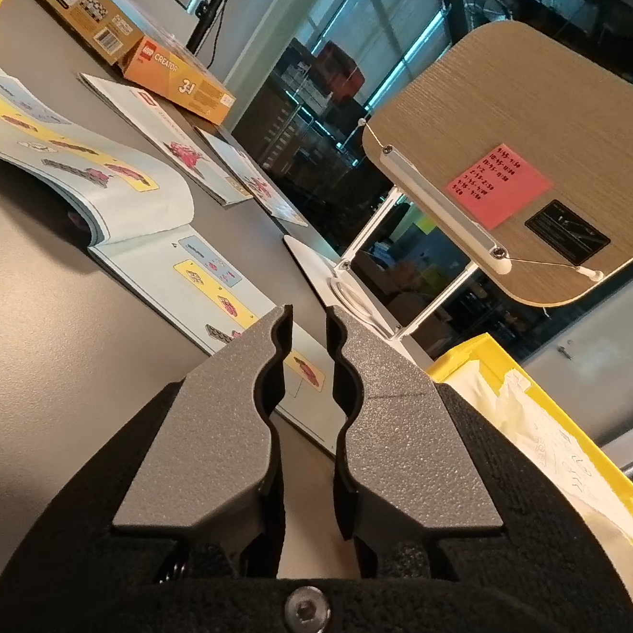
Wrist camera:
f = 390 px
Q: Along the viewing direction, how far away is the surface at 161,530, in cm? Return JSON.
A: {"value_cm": 6.1}
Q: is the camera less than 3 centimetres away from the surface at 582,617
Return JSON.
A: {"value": false}
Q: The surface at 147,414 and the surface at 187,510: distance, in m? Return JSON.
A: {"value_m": 0.028}
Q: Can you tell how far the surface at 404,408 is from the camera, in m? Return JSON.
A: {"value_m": 0.087}
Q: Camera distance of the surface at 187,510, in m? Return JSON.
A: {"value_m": 0.064}
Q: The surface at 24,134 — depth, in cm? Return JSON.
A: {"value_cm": 25.6}
